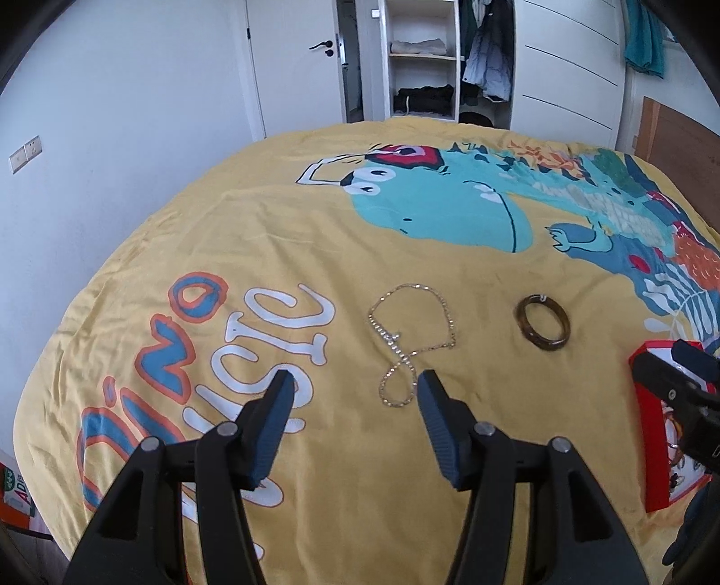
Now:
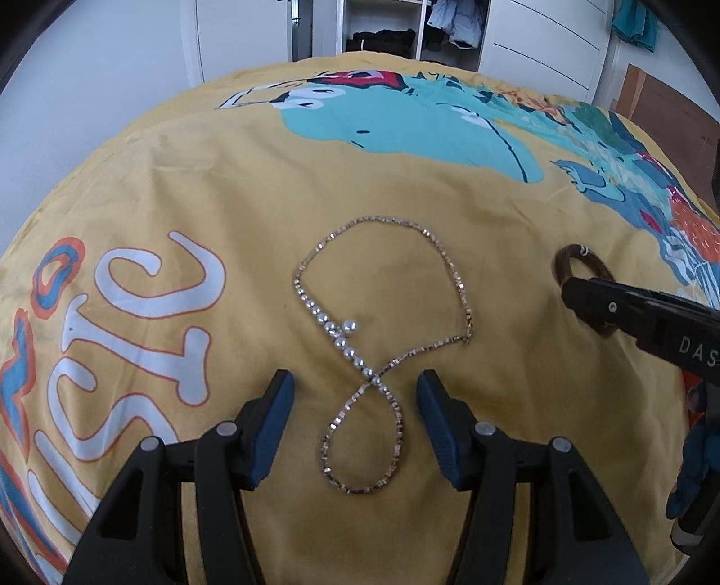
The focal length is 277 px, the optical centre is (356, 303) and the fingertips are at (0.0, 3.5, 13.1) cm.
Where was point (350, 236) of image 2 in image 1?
[398, 294]
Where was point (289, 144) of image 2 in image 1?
[361, 229]
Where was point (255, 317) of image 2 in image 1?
[350, 331]
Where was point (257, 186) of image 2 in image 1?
[345, 260]
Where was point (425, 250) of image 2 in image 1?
[435, 303]
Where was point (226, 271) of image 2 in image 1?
[335, 308]
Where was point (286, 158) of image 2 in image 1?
[360, 241]
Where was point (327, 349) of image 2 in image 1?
[384, 347]
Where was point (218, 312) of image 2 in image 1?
[331, 327]
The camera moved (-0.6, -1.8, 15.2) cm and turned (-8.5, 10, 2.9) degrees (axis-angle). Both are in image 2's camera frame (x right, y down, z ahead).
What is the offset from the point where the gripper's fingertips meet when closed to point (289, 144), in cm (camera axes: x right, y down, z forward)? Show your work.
Same point in image 1: (361, 229)
Lens distortion: too large to triangulate
Estimated depth ≈ 21.7 cm
Right of the camera ≈ -6.1 cm
Down from the camera ≈ -14.5 cm
Offset = (right, down, depth) − fingertips = (-6.1, -14.5, 21.7) − (0.0, 3.5, 13.1) = (-6.1, -18.0, 8.6) cm
Between the fingers? no
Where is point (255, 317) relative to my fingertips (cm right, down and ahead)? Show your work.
Same point in image 1: (350, 331)
Lens distortion: too large to triangulate
Estimated depth ≈ 12.2 cm
Right of the camera ≈ -4.7 cm
Down from the camera ≈ 0.7 cm
Offset = (right, down, depth) − fingertips = (-4.7, 0.7, 12.2) − (0.0, 3.5, 13.1) = (-4.7, -2.8, -0.9) cm
Between the fingers? no
